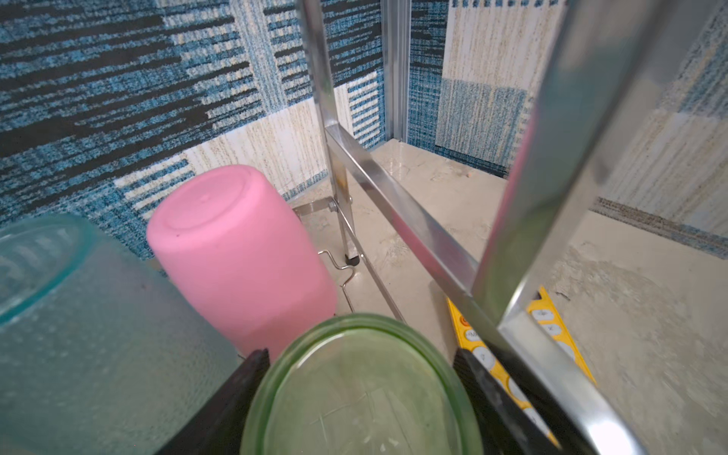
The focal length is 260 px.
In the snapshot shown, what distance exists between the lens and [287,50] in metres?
0.331

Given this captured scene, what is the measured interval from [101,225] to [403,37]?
1.534ft

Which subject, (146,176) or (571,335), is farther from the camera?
(146,176)

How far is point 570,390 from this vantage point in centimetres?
6.2

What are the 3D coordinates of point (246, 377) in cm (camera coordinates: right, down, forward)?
(-3.3, 4.1, 7.3)

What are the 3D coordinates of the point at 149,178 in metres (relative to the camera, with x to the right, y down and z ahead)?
(-0.231, -0.047, 0.281)

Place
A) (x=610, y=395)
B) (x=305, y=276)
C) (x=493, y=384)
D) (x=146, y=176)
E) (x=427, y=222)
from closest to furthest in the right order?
(x=493, y=384), (x=427, y=222), (x=305, y=276), (x=610, y=395), (x=146, y=176)

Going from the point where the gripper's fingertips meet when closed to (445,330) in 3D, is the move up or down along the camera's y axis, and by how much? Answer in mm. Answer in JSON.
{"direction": "down", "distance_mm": 38}

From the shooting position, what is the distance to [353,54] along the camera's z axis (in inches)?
15.72

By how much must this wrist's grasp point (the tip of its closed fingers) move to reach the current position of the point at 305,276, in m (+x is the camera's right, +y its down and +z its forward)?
(-0.030, -0.022, 0.053)

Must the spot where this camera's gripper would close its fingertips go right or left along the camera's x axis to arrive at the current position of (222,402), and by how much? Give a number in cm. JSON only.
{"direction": "left", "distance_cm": 3.3}

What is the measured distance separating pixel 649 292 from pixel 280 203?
0.332 m

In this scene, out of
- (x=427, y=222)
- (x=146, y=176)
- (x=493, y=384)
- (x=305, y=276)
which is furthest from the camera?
(x=146, y=176)

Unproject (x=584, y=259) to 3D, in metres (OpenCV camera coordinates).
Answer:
(0.233, 0.034, 0.266)

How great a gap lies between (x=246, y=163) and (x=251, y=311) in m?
0.268

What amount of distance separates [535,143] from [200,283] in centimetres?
13.3

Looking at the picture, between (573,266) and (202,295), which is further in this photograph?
(573,266)

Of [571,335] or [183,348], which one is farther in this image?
[571,335]

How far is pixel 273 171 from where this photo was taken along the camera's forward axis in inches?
15.16

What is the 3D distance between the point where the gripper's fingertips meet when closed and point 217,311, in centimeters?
7.9

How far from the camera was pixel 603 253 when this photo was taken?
0.884ft

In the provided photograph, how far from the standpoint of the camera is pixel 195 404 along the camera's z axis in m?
0.131

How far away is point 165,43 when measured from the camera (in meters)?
0.249

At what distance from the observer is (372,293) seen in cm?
26.1

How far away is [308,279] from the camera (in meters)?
0.152

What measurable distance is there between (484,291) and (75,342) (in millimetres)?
135

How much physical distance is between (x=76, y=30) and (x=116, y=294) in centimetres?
24.8
